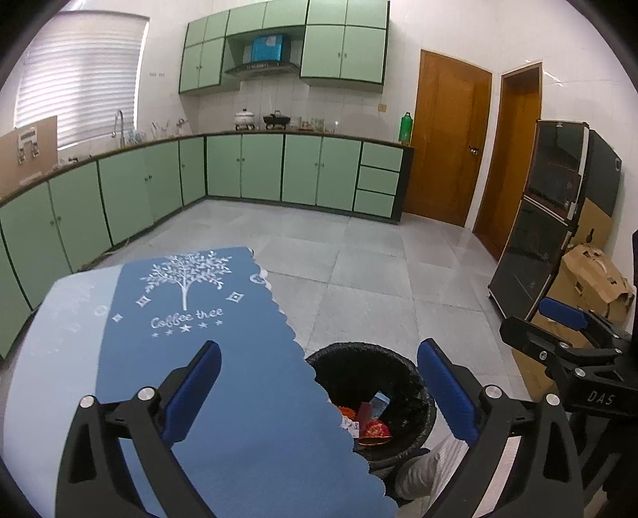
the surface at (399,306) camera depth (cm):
121.0
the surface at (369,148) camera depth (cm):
189.9
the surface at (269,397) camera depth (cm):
26.7
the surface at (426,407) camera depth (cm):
45.1
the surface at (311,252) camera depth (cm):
162.5
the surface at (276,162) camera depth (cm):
214.2
